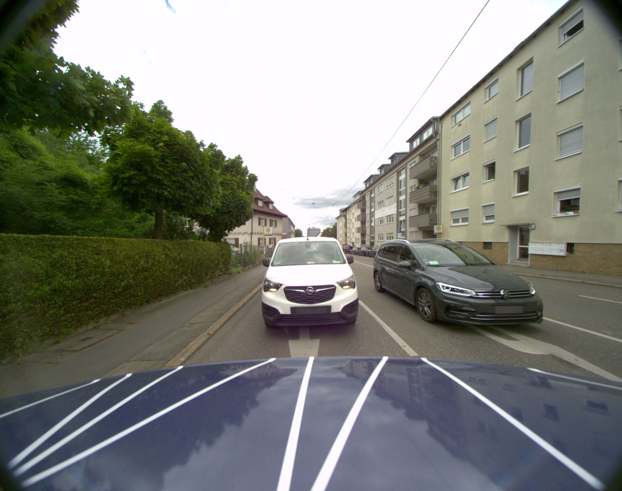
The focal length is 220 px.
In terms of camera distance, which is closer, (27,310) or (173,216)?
(27,310)

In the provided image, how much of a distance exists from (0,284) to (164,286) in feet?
10.3

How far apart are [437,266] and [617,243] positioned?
10094mm

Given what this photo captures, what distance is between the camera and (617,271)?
9.13 m

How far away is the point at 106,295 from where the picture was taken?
13.3 feet

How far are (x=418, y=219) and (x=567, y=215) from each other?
12382 mm

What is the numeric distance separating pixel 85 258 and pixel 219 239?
22.6 ft

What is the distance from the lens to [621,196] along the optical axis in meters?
9.02

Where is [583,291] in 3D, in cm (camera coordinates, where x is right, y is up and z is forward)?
(934, -150, 754)

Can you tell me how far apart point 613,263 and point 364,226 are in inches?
1622

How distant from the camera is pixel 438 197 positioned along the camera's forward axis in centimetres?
2110

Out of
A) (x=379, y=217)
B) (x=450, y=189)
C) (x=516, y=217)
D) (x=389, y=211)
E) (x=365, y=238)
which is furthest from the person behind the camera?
(x=365, y=238)

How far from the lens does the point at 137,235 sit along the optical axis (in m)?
10.3

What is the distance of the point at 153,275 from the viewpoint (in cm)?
520

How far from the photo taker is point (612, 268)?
30.4 feet

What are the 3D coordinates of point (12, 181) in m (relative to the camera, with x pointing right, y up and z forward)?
(-8.73, 1.92, 6.36)

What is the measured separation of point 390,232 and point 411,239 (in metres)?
6.87

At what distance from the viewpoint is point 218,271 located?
931 cm

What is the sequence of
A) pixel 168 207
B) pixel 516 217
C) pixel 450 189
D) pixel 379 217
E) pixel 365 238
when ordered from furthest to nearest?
pixel 365 238 → pixel 379 217 → pixel 450 189 → pixel 516 217 → pixel 168 207

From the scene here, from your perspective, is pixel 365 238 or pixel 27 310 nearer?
pixel 27 310

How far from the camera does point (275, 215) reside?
34431 millimetres

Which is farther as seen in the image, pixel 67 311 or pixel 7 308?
pixel 67 311

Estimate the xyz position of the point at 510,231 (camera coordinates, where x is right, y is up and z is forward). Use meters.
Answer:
(12.57, 1.03, 13.83)
